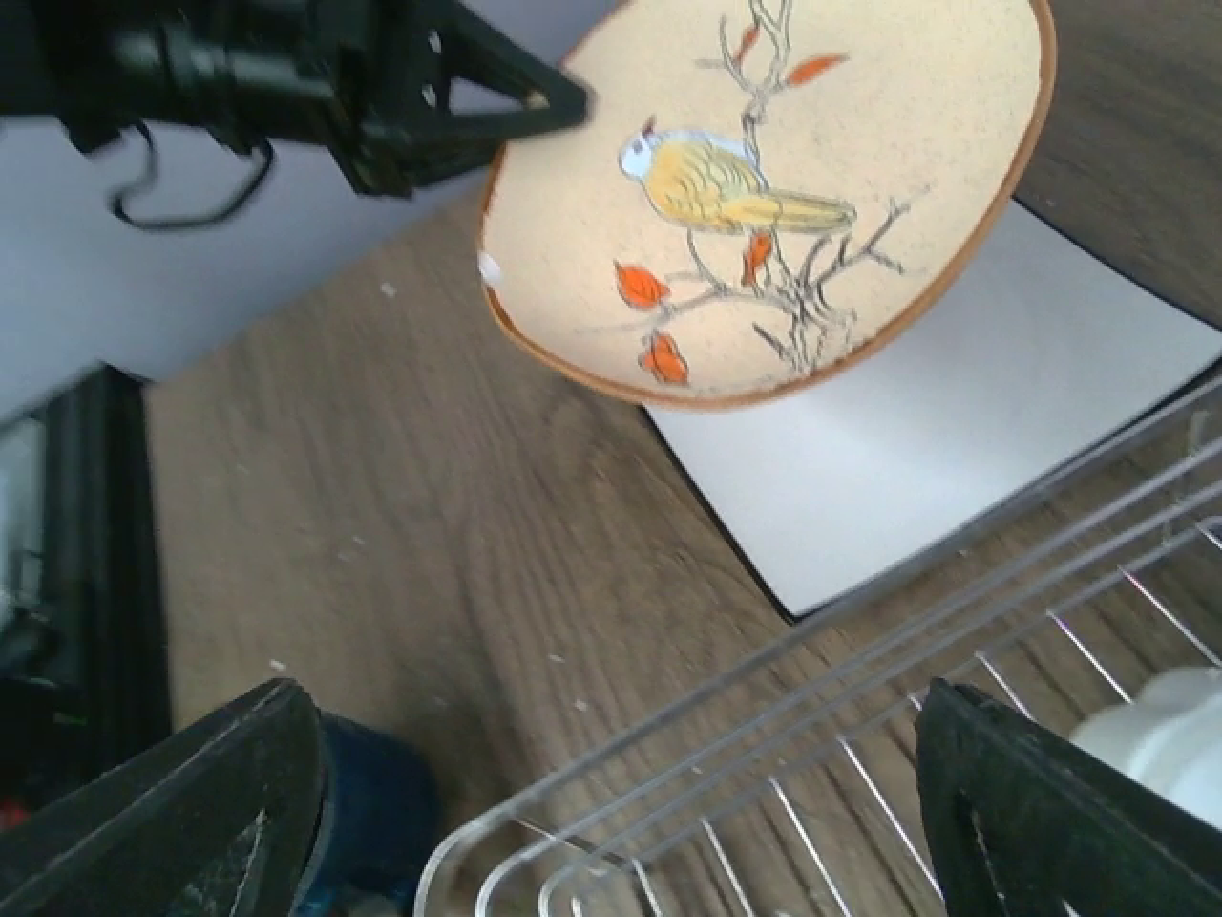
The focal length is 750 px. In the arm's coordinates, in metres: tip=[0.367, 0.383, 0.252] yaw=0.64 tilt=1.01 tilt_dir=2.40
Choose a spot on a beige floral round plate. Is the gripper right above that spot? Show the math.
Beige floral round plate: at (787, 170)
Spot straight below the gripper: (795, 847)
Gap right in the image ≈ 0.035 m
Gap up in the image ≈ 0.200 m
Image right, in the arm's axes = (cos(yaw), sin(yaw)) = (cos(0.64), sin(0.64)) = (0.802, 0.597)
Image up, in the arm's axes = (-sin(yaw), cos(yaw)) = (-0.597, 0.802)
Move = gap right × image right + gap up × image up = 0.035 × (0.802, 0.597) + 0.200 × (-0.597, 0.802) = (-0.091, 0.181) m
Goal = tip + move = (0.367, 0.383) + (-0.091, 0.181) = (0.276, 0.564) m
Length of the move = √((-0.091)² + 0.181²) = 0.203 m
Lined up (within 0.02 m)? 0.203 ≥ 0.02, so no
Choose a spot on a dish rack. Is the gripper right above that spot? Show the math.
Dish rack: at (760, 801)
Spot straight below the gripper: (795, 847)
Gap right in the image ≈ -0.012 m
Gap up in the image ≈ 0.017 m
Image right, in the arm's axes = (cos(yaw), sin(yaw)) = (cos(0.64), sin(0.64)) = (0.802, 0.597)
Image up, in the arm's axes = (-sin(yaw), cos(yaw)) = (-0.597, 0.802)
Move = gap right × image right + gap up × image up = -0.012 × (0.802, 0.597) + 0.017 × (-0.597, 0.802) = (-0.020, 0.006) m
Goal = tip + move = (0.367, 0.383) + (-0.020, 0.006) = (0.347, 0.389) m
Length of the move = √((-0.020)² + 0.006²) = 0.021 m
Lined up (within 0.02 m)? 0.021 ≥ 0.02, so no
